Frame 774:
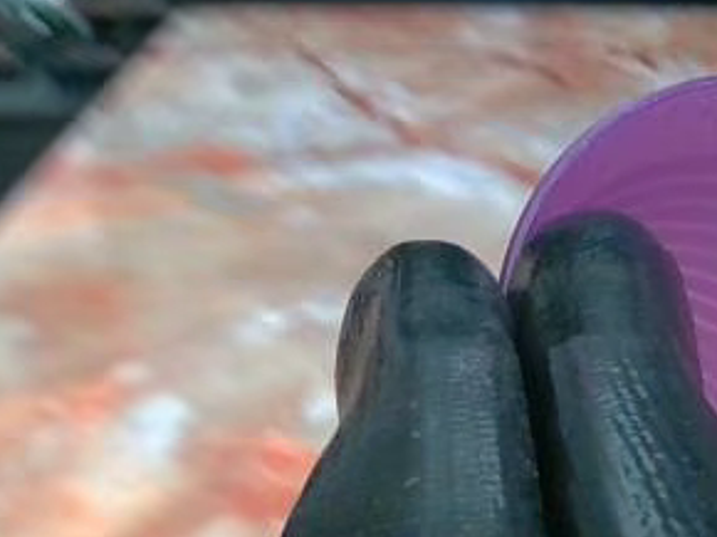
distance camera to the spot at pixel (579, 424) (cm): 7.0
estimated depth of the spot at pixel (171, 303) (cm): 42.4
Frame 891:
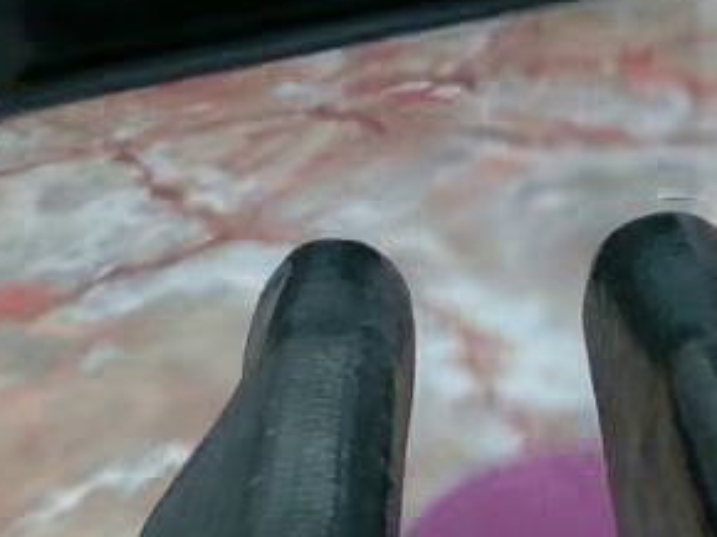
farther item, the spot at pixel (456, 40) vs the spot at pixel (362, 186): spot at pixel (456, 40)
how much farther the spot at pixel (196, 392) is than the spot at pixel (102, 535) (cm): 6.8
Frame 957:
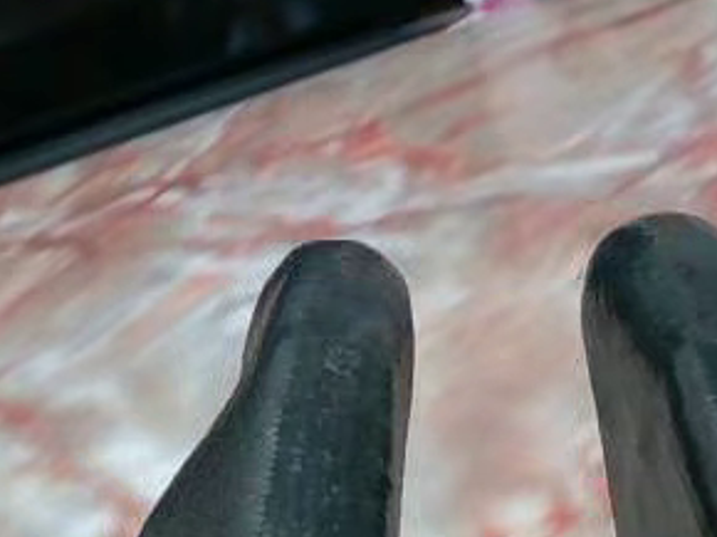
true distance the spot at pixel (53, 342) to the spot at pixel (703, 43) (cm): 45.0
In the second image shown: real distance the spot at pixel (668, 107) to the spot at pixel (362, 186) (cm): 19.6
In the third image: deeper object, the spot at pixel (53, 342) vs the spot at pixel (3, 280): spot at pixel (3, 280)
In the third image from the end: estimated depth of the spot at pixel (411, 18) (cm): 83.6
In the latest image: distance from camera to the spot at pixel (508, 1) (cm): 125.6
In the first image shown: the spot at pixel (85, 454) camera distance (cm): 33.6
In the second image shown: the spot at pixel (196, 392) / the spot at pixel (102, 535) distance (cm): 8.2
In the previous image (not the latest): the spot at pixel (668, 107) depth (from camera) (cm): 59.5
